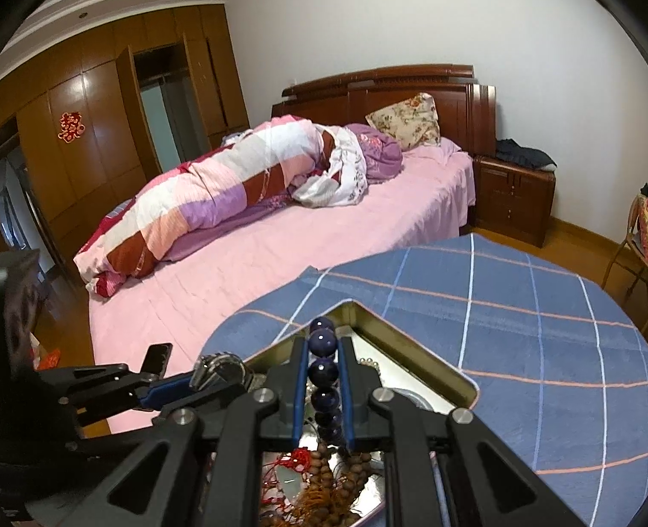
1. Ranking the surface at [337, 89] and the surface at [398, 241] by distance from the camera, which comes out farther?
The surface at [337, 89]
2. Quick one: the surface at [423, 160] nearer the lens than the surface at [174, 270]? Answer yes or no.
No
3. does the camera sit more than 50 centimetres from the surface at [389, 141]
Answer yes or no.
Yes
4. Calculate the distance from the surface at [389, 141] to the surface at [242, 387]. Don't use digits.
One hundred twenty-one centimetres
5. The surface at [242, 387] farther than the surface at [305, 384] by? Don't use digits.
Five centimetres
